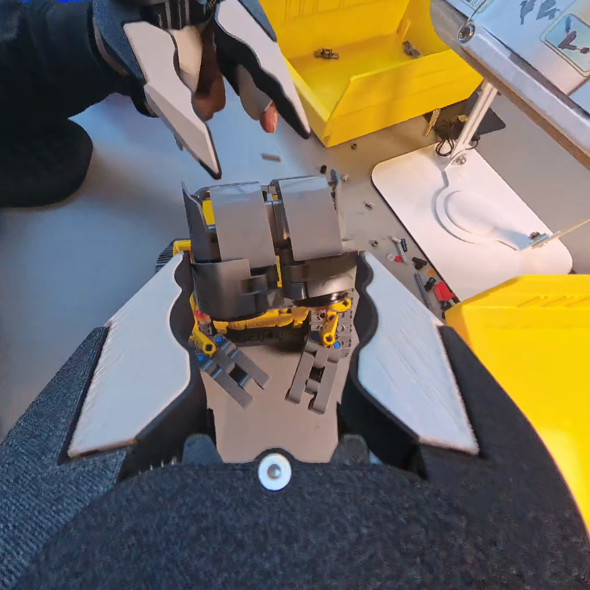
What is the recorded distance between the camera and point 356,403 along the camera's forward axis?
2.95 inches

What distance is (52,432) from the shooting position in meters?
0.06

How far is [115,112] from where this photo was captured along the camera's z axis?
14.47 inches

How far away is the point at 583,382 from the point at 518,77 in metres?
0.29

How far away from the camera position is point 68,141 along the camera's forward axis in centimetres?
32.0

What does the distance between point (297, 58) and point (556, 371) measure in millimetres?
535

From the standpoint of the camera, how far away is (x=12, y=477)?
0.05 metres

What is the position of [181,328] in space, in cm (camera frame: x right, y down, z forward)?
(-3.7, 1.1, 9.4)

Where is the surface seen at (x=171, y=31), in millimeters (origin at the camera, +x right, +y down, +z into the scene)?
(-85, -181, 188)

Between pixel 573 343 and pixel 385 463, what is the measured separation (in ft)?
1.23

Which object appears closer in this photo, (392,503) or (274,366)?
(392,503)

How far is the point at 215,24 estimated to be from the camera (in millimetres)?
181

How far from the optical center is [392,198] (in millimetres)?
372

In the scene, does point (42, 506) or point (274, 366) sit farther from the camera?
point (274, 366)

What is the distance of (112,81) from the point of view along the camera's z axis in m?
0.25

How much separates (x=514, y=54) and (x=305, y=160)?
0.719 ft

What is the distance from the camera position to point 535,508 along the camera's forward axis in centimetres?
5.5

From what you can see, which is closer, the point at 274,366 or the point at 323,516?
the point at 323,516

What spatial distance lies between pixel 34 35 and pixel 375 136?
377 mm

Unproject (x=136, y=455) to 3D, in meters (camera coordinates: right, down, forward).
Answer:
(-0.032, 0.032, 0.059)

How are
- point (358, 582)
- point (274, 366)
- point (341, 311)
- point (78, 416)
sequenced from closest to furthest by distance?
point (358, 582)
point (78, 416)
point (341, 311)
point (274, 366)

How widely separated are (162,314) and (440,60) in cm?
42.4

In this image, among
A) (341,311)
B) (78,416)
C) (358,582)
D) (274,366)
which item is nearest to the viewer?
(358,582)
